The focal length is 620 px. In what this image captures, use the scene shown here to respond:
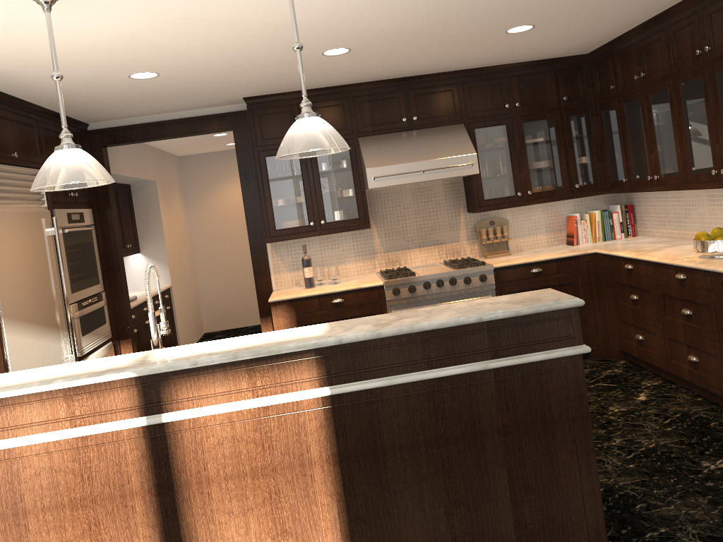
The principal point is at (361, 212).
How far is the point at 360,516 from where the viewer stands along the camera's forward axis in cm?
237

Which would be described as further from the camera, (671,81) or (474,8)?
(671,81)

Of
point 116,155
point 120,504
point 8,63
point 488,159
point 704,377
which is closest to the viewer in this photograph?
point 120,504

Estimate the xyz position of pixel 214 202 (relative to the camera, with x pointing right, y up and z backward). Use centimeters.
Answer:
(-213, 13, -906)

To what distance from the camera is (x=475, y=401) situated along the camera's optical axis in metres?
2.41

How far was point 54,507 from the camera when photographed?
2.29 m

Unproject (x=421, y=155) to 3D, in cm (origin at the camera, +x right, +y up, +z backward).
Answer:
(50, 47, -516)

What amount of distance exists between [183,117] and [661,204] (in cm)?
419

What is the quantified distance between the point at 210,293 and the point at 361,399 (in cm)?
707

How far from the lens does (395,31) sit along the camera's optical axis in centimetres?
385

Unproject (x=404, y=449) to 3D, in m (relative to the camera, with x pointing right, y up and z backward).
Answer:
(0.16, -0.91, -2.38)

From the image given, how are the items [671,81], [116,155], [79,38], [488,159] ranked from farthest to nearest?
1. [116,155]
2. [488,159]
3. [671,81]
4. [79,38]

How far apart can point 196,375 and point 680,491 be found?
7.69ft

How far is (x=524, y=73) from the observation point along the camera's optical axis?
5475 millimetres

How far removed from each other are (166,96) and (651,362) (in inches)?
163

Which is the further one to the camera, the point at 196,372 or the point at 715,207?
the point at 715,207

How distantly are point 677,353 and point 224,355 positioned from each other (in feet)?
10.9

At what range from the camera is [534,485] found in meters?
2.42

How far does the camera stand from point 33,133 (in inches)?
173

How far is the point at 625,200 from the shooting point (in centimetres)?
584

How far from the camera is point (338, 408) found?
236cm

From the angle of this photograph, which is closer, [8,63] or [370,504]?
[370,504]

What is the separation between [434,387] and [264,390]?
64 centimetres
